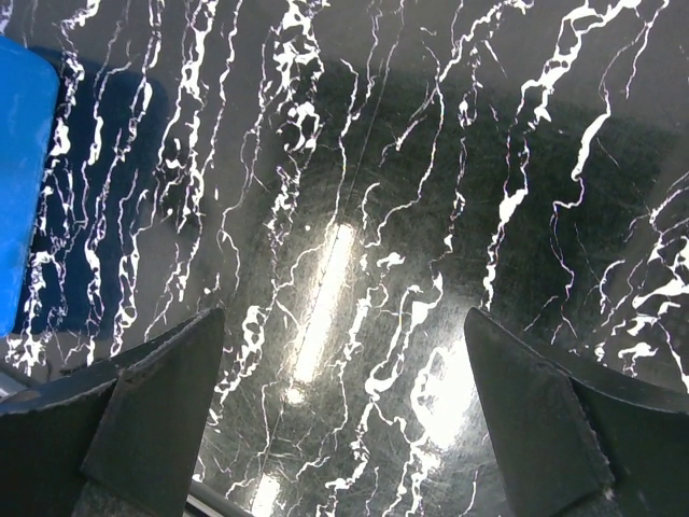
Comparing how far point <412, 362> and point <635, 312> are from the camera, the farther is point <412, 362>.
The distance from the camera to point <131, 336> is 454 mm.
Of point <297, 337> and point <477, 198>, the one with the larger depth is point <297, 337>.
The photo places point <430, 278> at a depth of 342 mm.
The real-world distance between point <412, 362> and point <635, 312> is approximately 166 mm.
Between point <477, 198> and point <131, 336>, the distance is 381 mm.
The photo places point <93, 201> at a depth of 461 mm.
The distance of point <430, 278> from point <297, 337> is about 133 mm.
